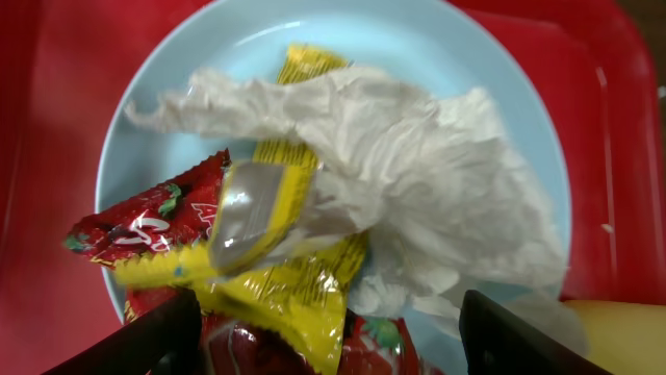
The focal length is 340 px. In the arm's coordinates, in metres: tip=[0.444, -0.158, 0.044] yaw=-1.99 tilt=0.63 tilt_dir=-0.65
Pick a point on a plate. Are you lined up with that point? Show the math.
Plate: pixel (410, 36)
Spot straight below the gripper: (325, 303)
Offset right in the image ≈ 0.041 m
Offset up in the image ≈ 0.110 m
Image right, in the arm's axes = (cos(yaw), sin(yaw)) = (cos(-1.99), sin(-1.99)) = (-0.407, -0.913)
Image up, in the arm's axes = (-sin(yaw), cos(yaw)) = (0.913, -0.407)
Move = offset right × image right + offset up × image up = 0.041 × (-0.407, -0.913) + 0.110 × (0.913, -0.407) = (0.084, -0.082) m
Target = tip + move = (0.444, -0.158) + (0.084, -0.082) = (0.528, -0.240) m
Length of the move = √(0.084² + (-0.082)²) = 0.117 m
Lined up (within 0.02 m)? 0.117 ≥ 0.02, so no
